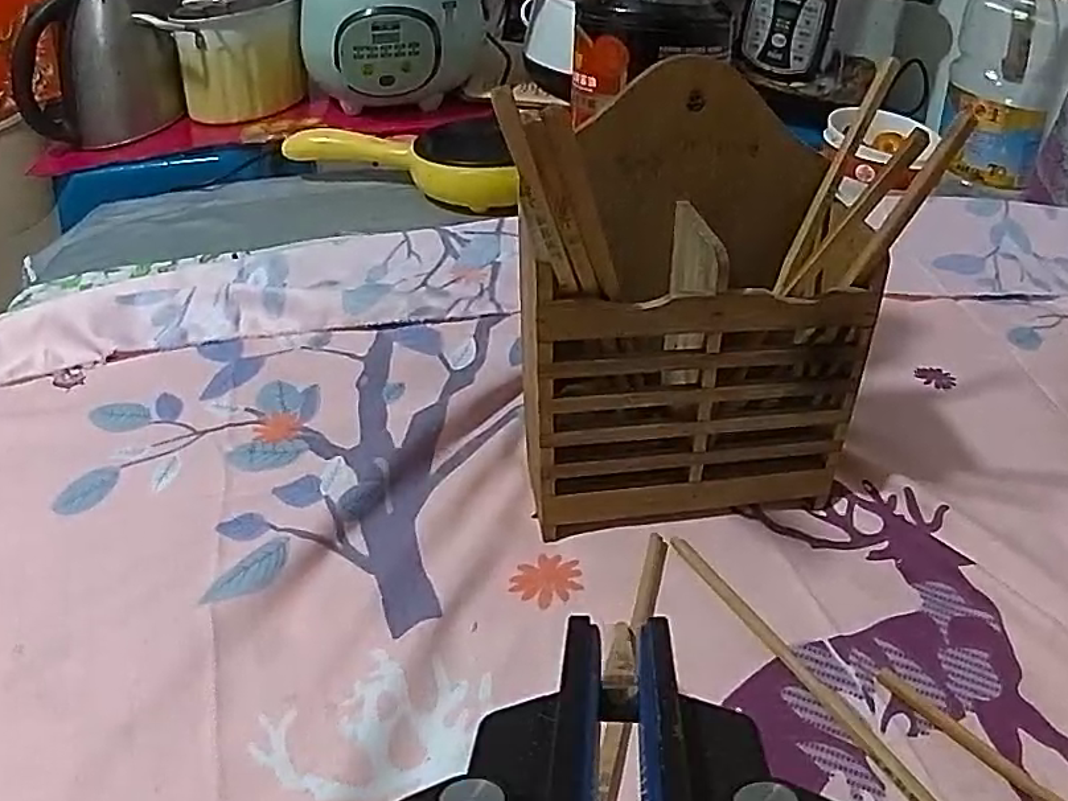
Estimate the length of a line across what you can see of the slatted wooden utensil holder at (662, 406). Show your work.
True span ≈ 20.1 cm
Edges: (695, 59), (711, 513)
Span in pixels = √((711 - 695)² + (513 - 59)²) = 454 px
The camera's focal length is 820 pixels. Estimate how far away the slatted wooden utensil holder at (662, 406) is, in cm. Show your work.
Depth = focal length × true span / span in pixels = 820 × 20.1 / 454 = 36.3 cm
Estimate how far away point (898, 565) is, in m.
0.358
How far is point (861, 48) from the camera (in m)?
0.876
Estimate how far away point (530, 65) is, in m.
0.871
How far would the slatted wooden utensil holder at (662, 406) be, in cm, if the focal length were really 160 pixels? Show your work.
Depth = focal length × true span / span in pixels = 160 × 20.1 / 454 = 7.1 cm
